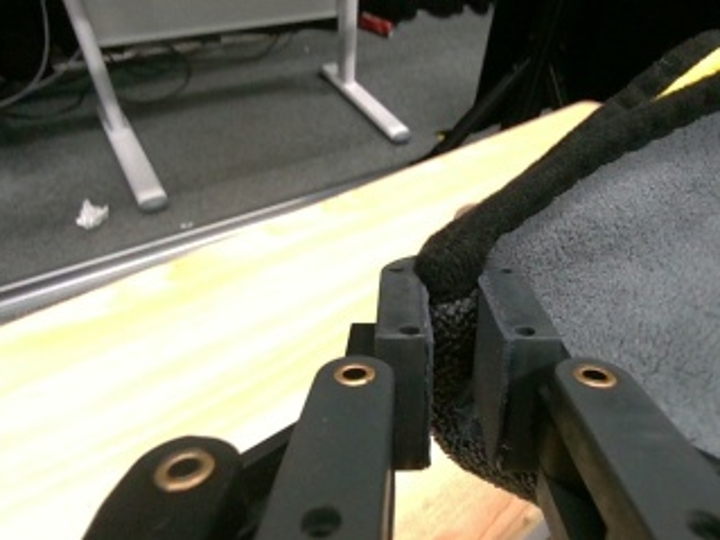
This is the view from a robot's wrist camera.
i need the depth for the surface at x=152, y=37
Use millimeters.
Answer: Around 1329 millimeters.
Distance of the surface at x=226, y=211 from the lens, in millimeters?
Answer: Its depth is about 1255 millimeters.
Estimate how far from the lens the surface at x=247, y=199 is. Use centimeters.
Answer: About 128 centimeters.
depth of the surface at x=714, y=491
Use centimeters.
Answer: Close to 5 centimeters.
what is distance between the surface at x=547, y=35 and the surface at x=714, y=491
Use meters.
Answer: They're about 1.38 meters apart.
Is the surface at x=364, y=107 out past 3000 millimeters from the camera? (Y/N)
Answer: N
